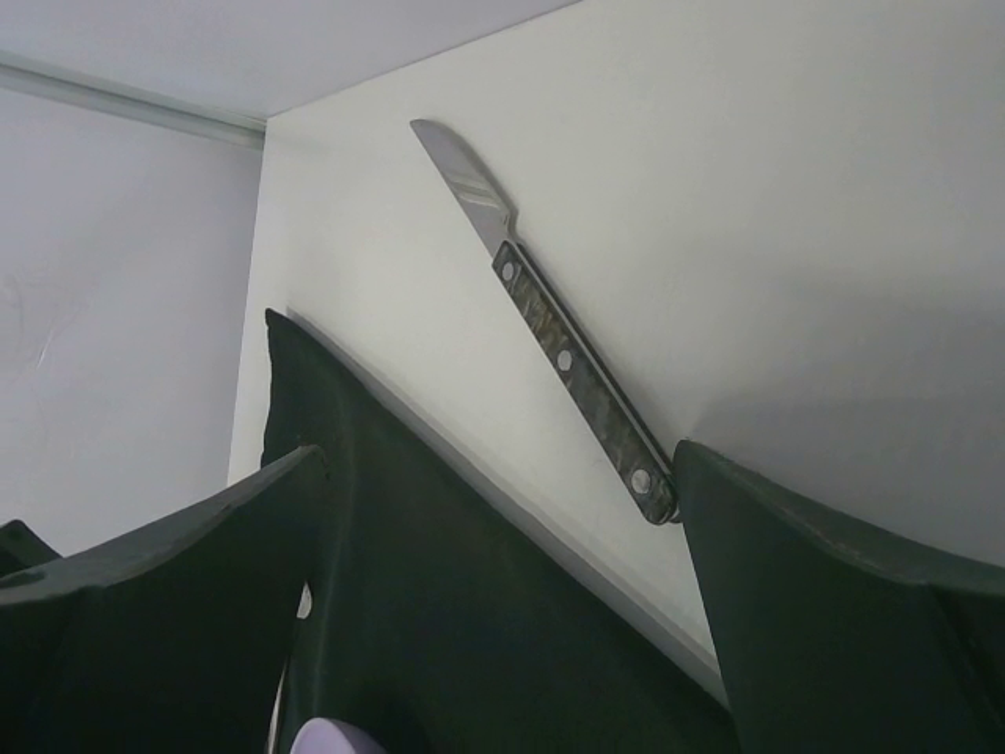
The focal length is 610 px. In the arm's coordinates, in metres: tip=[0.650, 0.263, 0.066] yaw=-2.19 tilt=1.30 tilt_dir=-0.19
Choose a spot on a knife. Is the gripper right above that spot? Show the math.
Knife: pixel (644, 467)
Spot straight below the gripper: (614, 462)
Gap right in the image ≈ 0.011 m
Gap up in the image ≈ -0.002 m
Image right, in the arm's axes = (cos(yaw), sin(yaw)) = (cos(-2.19), sin(-2.19)) = (-0.580, -0.814)
Image up, in the arm's axes = (-sin(yaw), cos(yaw)) = (0.814, -0.580)
Move = gap right × image right + gap up × image up = 0.011 × (-0.580, -0.814) + (-0.002) × (0.814, -0.580) = (-0.008, -0.008) m
New position = tip + move = (0.650, 0.263) + (-0.008, -0.008) = (0.642, 0.255) m
Distance to move = √((-0.008)² + (-0.008)²) = 0.011 m
Lined up (within 0.02 m)? 0.011 < 0.02, so yes
